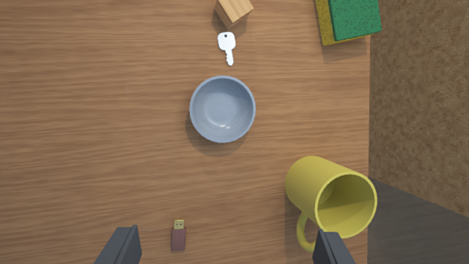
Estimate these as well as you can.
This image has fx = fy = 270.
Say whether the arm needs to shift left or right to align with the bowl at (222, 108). Left.
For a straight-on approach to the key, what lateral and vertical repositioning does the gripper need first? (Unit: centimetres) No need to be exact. 1 cm left and 4 cm up.
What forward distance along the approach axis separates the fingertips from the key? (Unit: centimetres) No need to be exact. 27 cm.
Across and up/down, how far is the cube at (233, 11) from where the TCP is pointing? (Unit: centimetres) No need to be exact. 0 cm right and 7 cm up.
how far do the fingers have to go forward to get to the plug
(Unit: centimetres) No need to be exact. 17 cm.
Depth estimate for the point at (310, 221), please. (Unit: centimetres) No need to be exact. 38 cm.
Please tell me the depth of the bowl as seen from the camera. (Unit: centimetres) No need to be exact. 34 cm.
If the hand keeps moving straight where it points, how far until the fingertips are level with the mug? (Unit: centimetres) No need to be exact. 21 cm.
